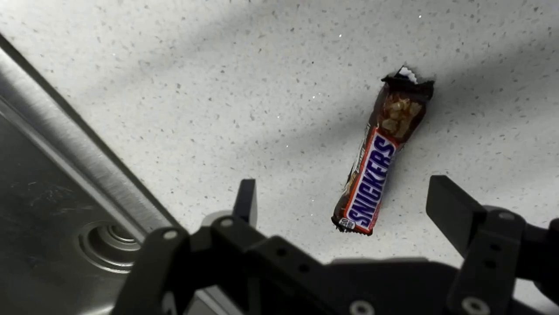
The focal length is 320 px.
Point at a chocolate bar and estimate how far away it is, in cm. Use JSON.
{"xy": [404, 95], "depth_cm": 19.8}
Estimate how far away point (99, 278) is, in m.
0.525
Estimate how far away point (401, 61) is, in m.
0.202
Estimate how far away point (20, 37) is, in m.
0.192
